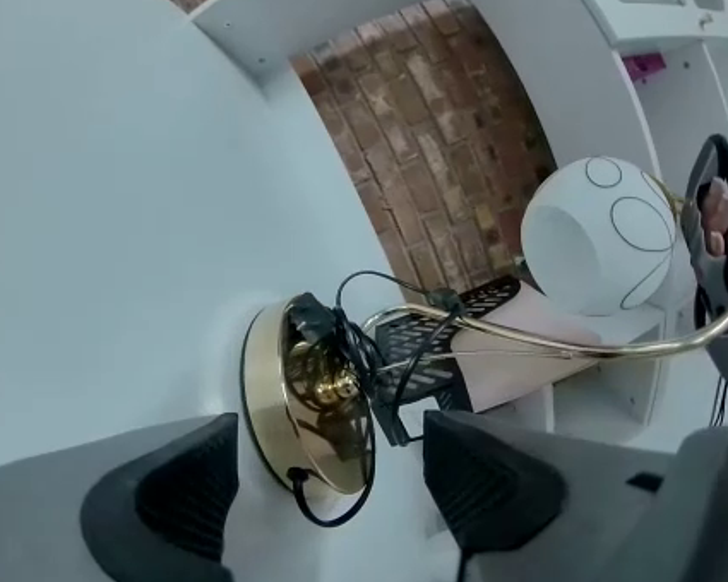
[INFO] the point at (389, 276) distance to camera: 55.8 cm.
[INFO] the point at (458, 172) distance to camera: 54.9 cm.
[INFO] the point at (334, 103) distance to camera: 51.1 cm.
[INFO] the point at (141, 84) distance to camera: 14.0 cm.
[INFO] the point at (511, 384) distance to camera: 32.6 cm.
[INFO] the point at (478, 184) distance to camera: 55.4 cm.
